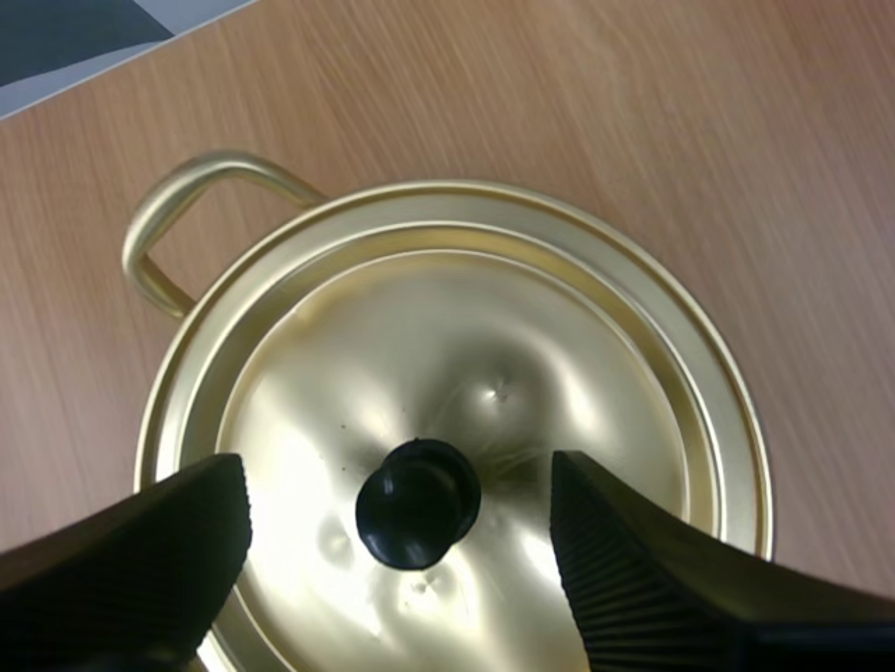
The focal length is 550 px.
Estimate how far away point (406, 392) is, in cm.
15.7
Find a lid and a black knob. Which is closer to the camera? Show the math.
Lid: pixel (480, 318), depth ≈ 15.5 cm
Black knob: pixel (417, 503), depth ≈ 11.8 cm
Comparison: 11.8 < 15.5
Closer to the camera: black knob
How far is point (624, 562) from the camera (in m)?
0.078
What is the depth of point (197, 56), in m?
0.243
